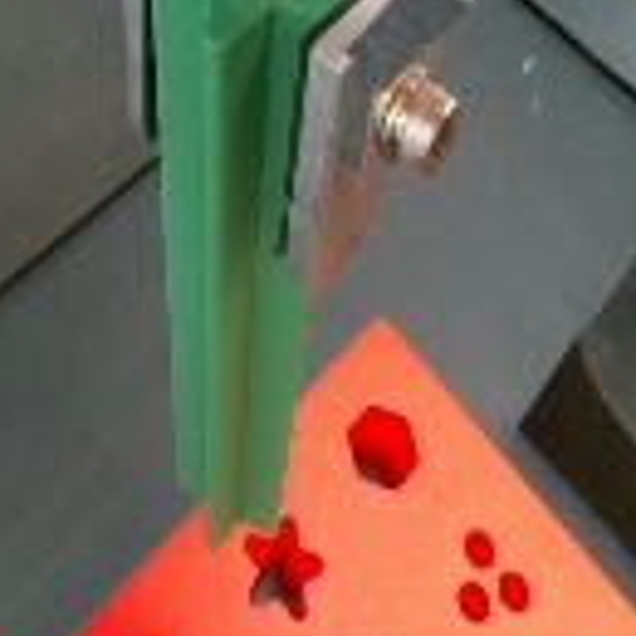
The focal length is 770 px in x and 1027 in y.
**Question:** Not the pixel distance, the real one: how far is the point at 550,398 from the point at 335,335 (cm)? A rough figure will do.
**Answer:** 12cm

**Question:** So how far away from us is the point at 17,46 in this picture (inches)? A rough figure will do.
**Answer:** 17in

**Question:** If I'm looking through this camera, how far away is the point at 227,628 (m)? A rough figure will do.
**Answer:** 0.33m

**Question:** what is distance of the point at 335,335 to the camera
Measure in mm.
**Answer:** 466mm

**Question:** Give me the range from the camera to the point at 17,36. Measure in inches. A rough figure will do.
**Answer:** 17in

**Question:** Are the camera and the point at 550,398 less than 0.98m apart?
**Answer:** yep

